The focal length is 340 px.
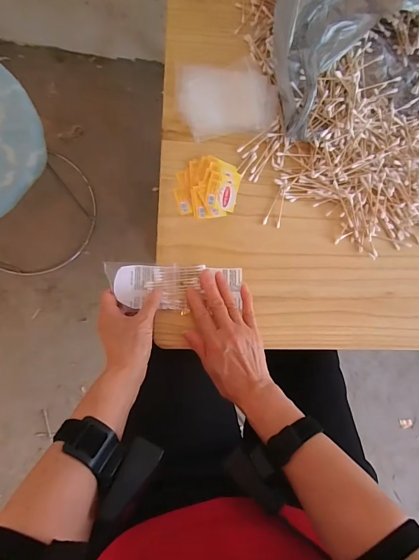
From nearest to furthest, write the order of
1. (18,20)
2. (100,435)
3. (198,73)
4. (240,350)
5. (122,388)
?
(100,435) → (122,388) → (240,350) → (198,73) → (18,20)

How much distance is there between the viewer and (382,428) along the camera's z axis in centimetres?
97.2

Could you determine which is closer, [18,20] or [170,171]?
[170,171]

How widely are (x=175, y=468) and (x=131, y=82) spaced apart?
943mm

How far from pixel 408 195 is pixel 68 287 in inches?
30.82

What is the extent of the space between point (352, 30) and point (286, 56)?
0.339 ft

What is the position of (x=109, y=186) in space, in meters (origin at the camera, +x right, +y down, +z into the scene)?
(-0.272, -0.254, 0.926)

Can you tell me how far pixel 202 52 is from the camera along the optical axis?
1.566 feet

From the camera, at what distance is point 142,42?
2.840ft

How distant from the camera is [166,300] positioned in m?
0.444

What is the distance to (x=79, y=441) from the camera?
0.982 feet

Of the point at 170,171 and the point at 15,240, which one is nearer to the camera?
the point at 170,171

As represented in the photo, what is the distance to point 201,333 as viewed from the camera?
422 mm

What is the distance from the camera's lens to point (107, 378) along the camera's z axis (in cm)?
34.1

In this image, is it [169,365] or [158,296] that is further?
[169,365]

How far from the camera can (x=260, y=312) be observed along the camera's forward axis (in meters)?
0.462

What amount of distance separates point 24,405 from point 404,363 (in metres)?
1.059

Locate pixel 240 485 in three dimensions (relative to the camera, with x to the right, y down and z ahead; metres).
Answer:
(0.032, 0.213, 0.353)

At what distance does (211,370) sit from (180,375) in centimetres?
8.2

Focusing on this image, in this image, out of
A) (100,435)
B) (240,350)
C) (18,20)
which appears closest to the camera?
(100,435)

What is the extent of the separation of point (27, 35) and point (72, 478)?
983 mm

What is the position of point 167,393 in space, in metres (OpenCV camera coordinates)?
(-0.059, 0.157, 0.472)

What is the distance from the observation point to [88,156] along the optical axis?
0.910 metres
